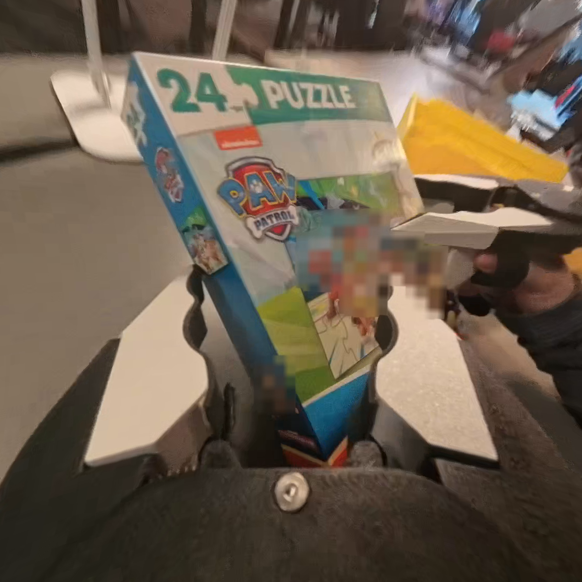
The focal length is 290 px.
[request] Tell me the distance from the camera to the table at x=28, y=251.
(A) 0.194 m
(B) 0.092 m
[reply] A
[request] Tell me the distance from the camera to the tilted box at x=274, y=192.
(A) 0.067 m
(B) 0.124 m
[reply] B
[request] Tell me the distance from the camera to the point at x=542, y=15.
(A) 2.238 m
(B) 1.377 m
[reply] B
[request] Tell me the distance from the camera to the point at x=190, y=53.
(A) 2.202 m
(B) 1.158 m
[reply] A
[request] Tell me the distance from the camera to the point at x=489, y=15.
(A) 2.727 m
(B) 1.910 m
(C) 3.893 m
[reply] A
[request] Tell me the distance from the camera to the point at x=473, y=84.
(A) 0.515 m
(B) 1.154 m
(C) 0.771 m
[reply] B
